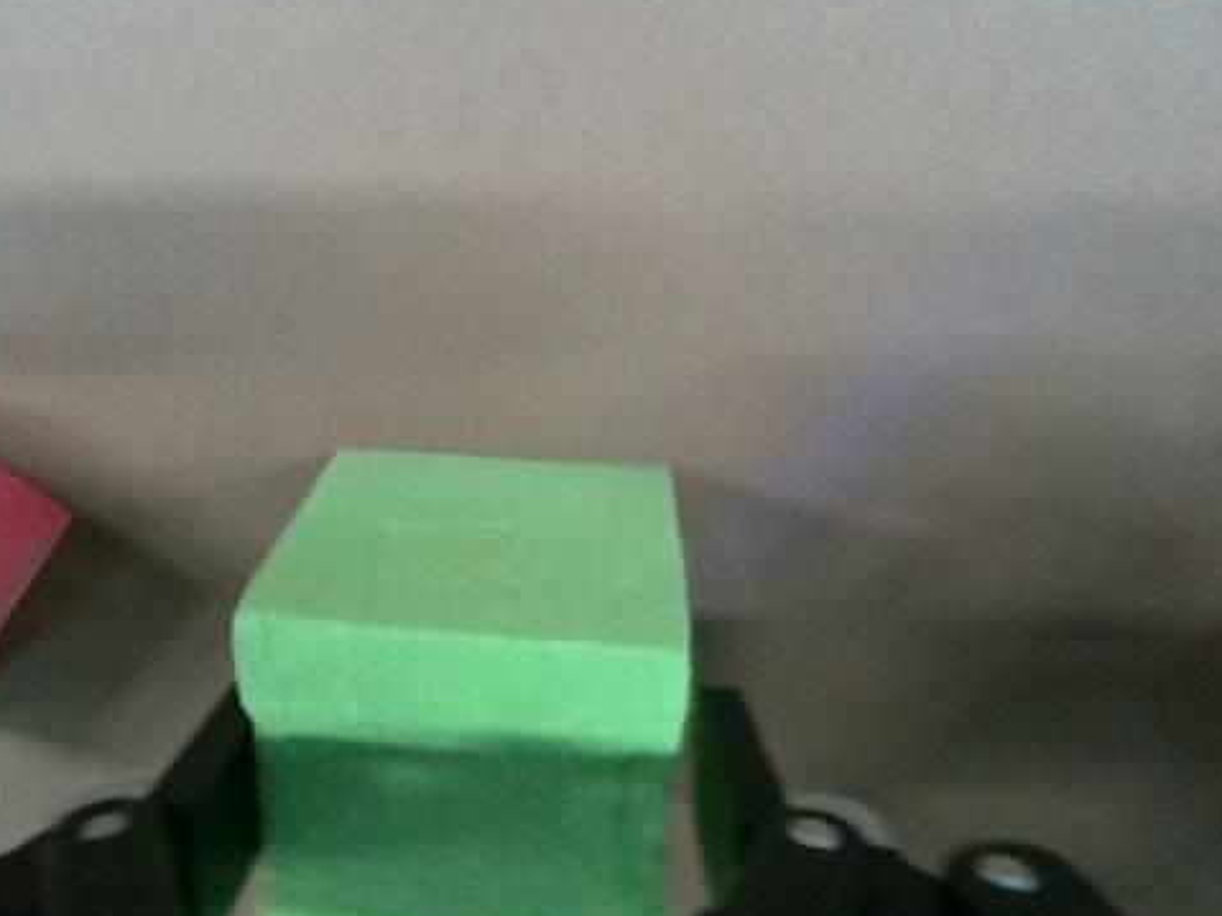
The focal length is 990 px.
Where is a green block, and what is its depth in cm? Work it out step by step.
Position in the image: (465, 710)
Edges: (248, 719), (687, 719)
Apparent size = 687 - 248 = 439 px
Actual size: about 5.9 cm
Depth = focal length * actual size / apparent size = 990 * 5.9 / 439 = 13.3 cm
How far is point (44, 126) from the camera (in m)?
0.164
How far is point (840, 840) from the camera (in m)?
0.110
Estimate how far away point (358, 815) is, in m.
0.137
